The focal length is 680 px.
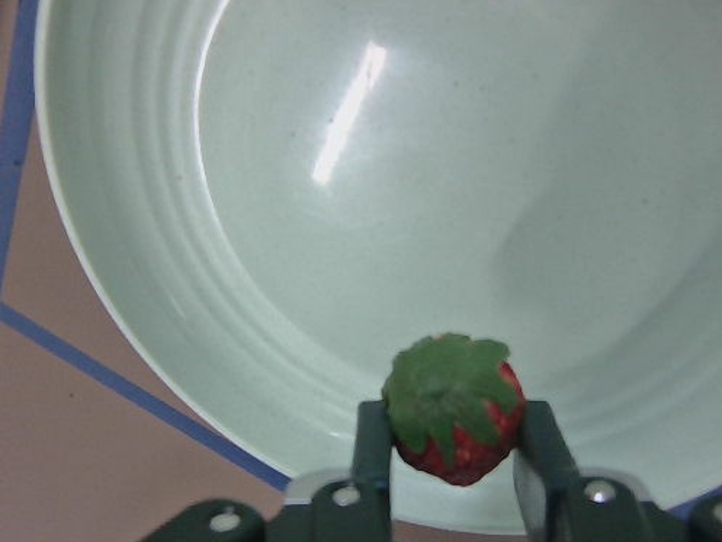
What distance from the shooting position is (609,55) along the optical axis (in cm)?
14.2

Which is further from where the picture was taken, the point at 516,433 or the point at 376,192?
the point at 376,192

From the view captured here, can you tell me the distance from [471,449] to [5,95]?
0.173 m

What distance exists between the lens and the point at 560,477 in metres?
0.117

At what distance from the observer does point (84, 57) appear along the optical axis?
169 mm

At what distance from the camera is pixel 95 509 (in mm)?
306

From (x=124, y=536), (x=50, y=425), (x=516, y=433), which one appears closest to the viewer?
(x=516, y=433)

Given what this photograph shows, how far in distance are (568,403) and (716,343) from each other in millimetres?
43

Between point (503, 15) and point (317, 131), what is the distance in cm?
5.4

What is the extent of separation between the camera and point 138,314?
0.660 ft

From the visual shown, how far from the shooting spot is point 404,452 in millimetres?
140

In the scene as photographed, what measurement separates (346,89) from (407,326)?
0.222ft

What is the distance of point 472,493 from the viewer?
0.199 m

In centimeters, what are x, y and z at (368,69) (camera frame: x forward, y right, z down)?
(16.2, 0.2, -4.8)

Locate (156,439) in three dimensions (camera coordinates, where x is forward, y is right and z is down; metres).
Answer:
(0.267, -0.079, 0.065)

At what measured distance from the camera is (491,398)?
0.448 ft

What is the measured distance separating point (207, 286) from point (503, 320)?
8.7cm

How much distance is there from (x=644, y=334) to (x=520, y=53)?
0.077 m

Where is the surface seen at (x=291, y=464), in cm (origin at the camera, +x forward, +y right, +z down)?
(20.9, -2.1, 5.9)

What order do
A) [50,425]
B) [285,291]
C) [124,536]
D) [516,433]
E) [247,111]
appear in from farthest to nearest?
[124,536] → [50,425] → [285,291] → [247,111] → [516,433]

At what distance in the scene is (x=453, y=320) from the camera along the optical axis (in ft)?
0.613

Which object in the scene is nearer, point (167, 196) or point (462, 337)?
point (462, 337)

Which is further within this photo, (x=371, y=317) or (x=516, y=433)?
(x=371, y=317)
